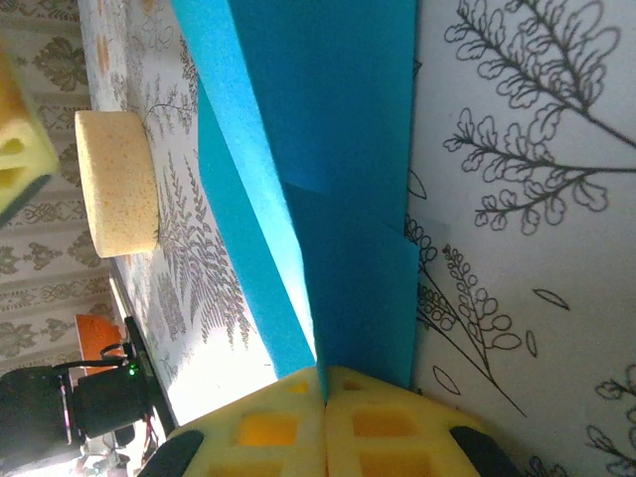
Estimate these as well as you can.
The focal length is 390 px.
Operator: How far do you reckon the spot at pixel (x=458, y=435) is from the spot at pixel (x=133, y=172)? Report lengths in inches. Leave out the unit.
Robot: 9.4
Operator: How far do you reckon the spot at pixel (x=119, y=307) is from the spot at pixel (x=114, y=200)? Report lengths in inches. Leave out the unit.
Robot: 15.8
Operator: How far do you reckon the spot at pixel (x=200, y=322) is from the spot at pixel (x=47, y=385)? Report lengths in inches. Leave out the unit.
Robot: 10.2
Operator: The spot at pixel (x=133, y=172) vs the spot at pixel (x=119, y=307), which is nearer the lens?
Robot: spot at pixel (x=133, y=172)
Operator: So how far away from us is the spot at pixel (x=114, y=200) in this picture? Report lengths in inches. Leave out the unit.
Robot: 9.4
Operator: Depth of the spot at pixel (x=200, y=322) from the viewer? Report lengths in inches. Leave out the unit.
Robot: 8.4
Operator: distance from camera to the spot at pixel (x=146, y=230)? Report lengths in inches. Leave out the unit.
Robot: 10.2
